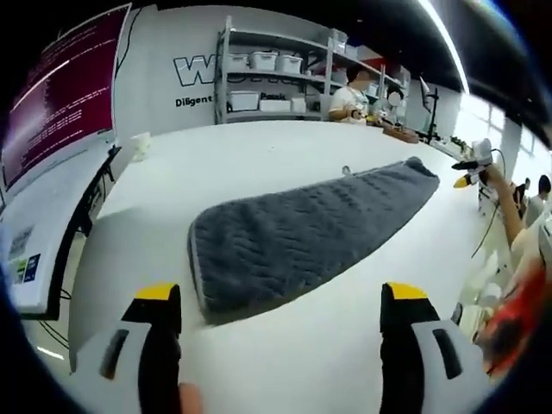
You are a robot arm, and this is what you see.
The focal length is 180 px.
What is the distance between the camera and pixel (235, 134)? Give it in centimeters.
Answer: 70.4 cm
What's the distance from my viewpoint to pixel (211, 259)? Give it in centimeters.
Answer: 18.0 cm
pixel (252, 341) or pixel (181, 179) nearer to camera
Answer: pixel (252, 341)
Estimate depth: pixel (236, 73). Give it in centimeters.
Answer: 206.8 cm
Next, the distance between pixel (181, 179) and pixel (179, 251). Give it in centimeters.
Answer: 21.5 cm
